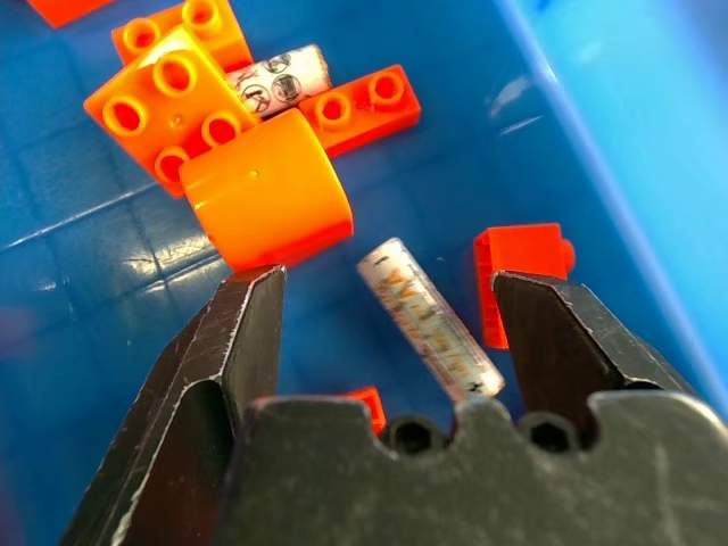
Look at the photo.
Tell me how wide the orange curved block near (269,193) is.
Probably around 3.1 centimeters.
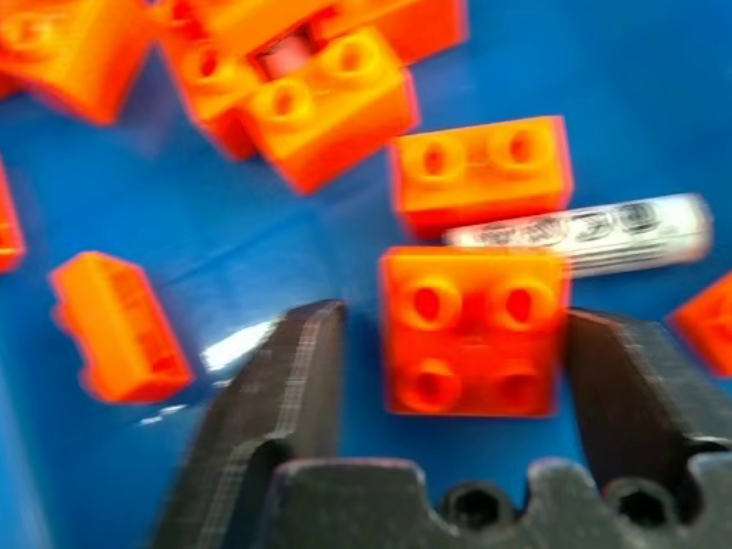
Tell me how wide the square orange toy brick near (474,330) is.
Probably around 3.2 centimeters.
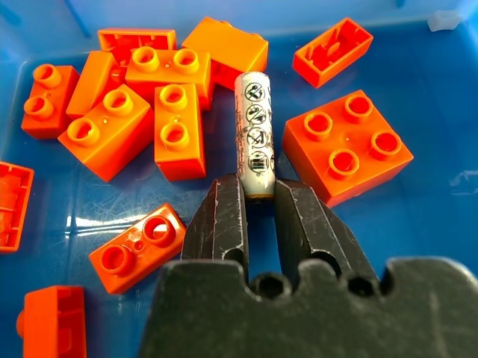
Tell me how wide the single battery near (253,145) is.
Probably around 1.3 centimeters.
